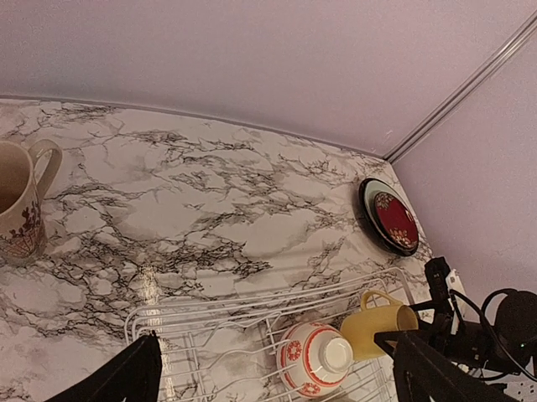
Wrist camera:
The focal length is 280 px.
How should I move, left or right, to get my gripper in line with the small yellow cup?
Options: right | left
right
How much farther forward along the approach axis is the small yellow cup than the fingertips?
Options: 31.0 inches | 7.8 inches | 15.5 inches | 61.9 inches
7.8 inches
